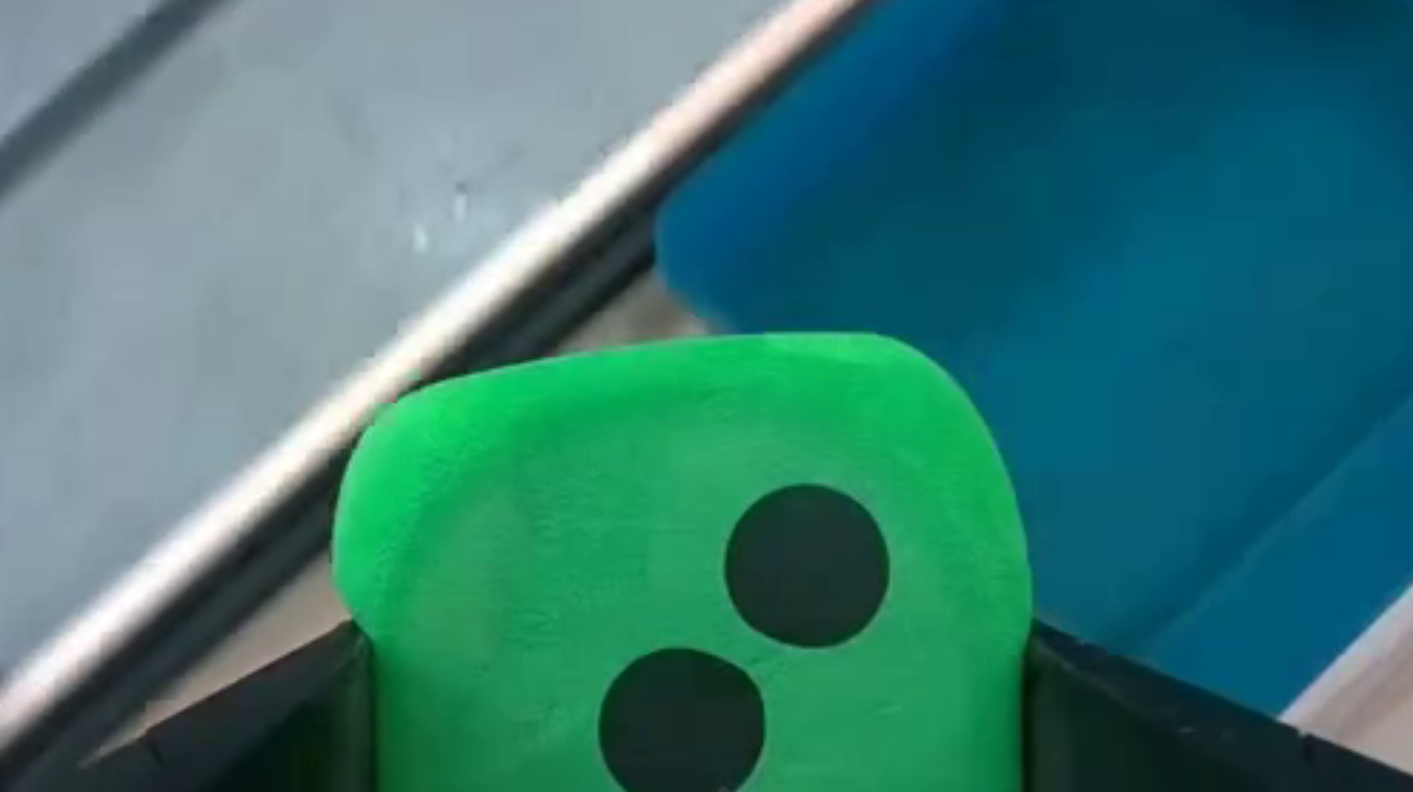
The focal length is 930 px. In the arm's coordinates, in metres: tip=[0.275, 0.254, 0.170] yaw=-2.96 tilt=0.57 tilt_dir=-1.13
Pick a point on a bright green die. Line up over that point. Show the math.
Bright green die: at (685, 696)
Spot straight below the gripper: (697, 652)
Offset right in the picture: about -0.001 m
Offset up in the picture: about -0.005 m
Picture right, in the arm's axes = (cos(yaw), sin(yaw)) = (cos(-2.96), sin(-2.96)) = (-0.984, -0.181)
Picture up, in the arm's axes = (-sin(yaw), cos(yaw)) = (0.181, -0.984)
Move = offset right * picture right + offset up * picture up = -0.001 * (-0.984, -0.181) + (-0.005) * (0.181, -0.984) = (0.000, 0.005) m
Goal = tip + move = (0.275, 0.254) + (0.000, 0.005) = (0.275, 0.259) m
Length of the move = sqrt(0.000^2 + 0.005^2) = 0.005 m
Lined up to begin with (within 0.02 m)? 0.005 < 0.02, so yes
